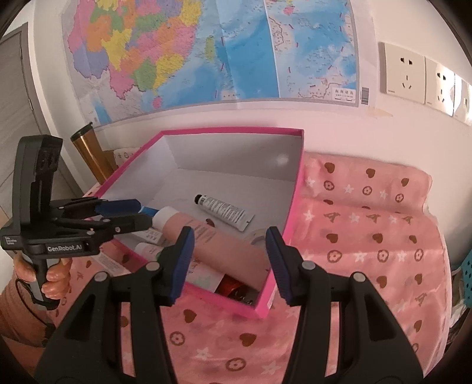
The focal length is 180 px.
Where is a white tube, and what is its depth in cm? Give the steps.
Position in the image: (226, 211)
Opposite edges: (219, 218), (226, 202)
Size in pixels = sqrt((226 - 219)^2 + (218 - 202)^2) = 17 px
Physical size ≈ 2.8 cm
Distance = focal length * physical size / size in pixels = 180 * 2.8 / 17 = 29.6 cm
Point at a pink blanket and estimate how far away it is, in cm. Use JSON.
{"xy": [369, 236], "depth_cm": 20.2}
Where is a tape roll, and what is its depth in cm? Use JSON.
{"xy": [258, 235], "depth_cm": 23.9}
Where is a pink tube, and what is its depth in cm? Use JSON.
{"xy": [218, 242], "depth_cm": 19.9}
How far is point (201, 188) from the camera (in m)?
0.36
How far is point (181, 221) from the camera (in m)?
0.22
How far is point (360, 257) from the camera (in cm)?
18.0
